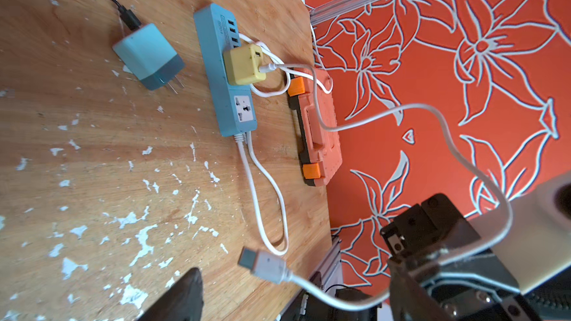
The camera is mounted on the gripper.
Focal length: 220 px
- How far away along the pointing direction is the blue power strip from the gripper fingertips?
- Looks like 25.9cm.
- left or right to line up w/ the blue power strip?
- Left, as far as I can tell.
- Fingertips to the yellow charger: how far?
- Around 24.5cm to the yellow charger.
- From the camera's perspective on the wrist, up or down to point at the blue power strip?
- Up, as the camera sees it.
